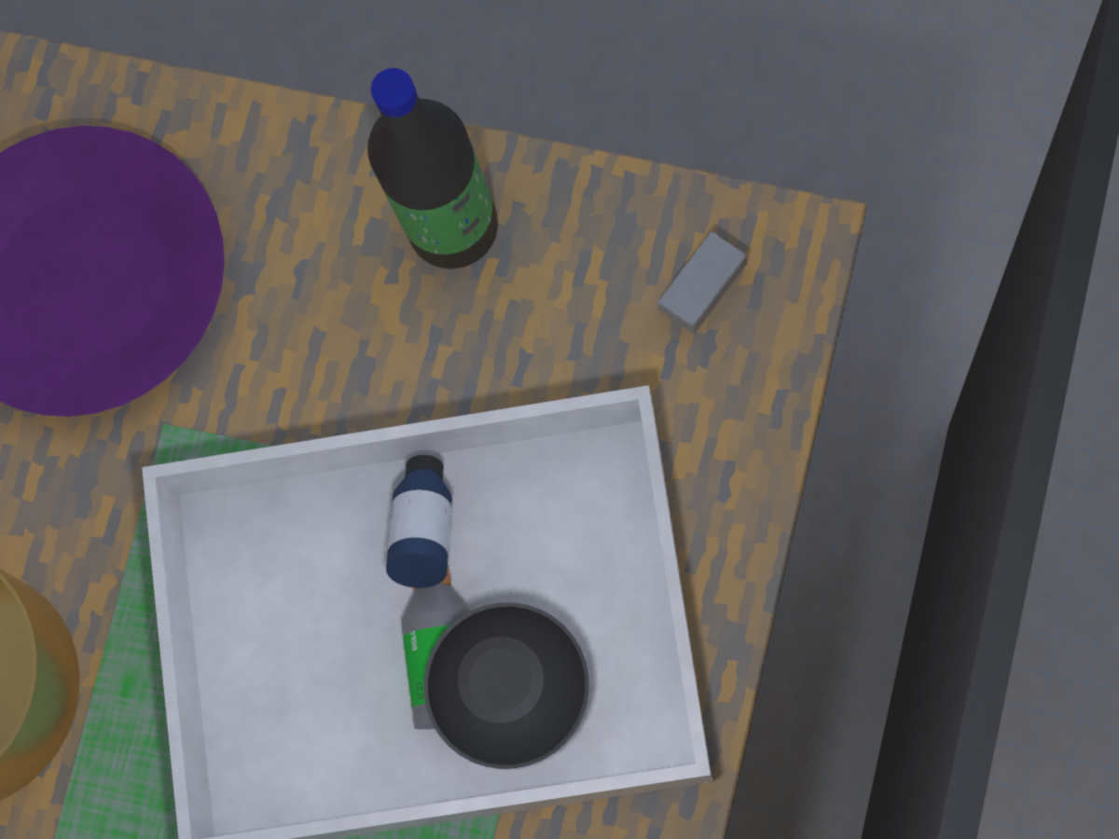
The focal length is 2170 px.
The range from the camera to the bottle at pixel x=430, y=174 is 1.60 m.
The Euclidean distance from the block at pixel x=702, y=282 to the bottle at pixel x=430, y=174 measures 0.26 m.
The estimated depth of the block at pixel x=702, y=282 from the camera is 1.74 m.
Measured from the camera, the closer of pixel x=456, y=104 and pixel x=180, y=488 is pixel x=180, y=488.
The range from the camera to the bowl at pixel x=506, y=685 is 1.65 m.
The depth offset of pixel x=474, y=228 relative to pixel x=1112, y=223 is -0.77 m.
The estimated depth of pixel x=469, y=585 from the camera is 1.72 m.
